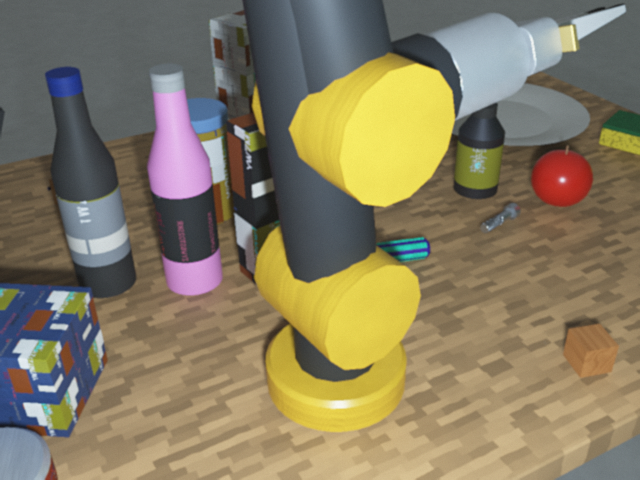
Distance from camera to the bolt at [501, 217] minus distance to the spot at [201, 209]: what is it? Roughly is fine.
140 mm
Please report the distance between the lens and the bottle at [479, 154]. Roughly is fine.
870 mm
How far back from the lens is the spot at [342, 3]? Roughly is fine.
407 mm
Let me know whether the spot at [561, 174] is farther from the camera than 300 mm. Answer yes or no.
yes
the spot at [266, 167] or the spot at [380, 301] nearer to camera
the spot at [380, 301]
